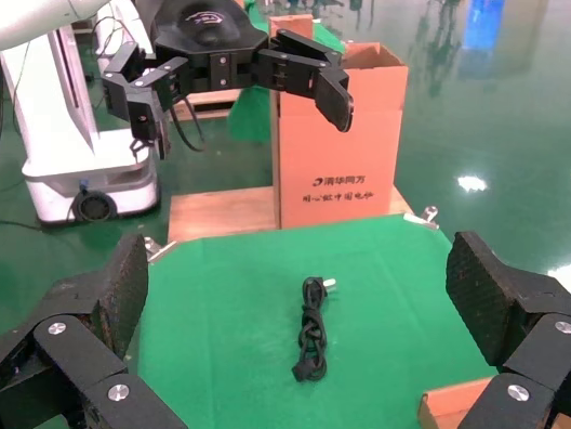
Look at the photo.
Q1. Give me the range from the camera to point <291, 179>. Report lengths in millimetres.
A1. 1663 mm

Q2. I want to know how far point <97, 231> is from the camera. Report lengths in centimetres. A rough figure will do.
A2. 228 cm

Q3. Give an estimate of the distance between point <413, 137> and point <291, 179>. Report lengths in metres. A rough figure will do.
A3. 1.40 m

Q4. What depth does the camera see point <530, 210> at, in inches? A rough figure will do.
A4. 86 in

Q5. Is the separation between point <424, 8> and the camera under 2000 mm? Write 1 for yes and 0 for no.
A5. 0

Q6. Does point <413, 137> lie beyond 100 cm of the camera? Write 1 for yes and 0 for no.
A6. 1

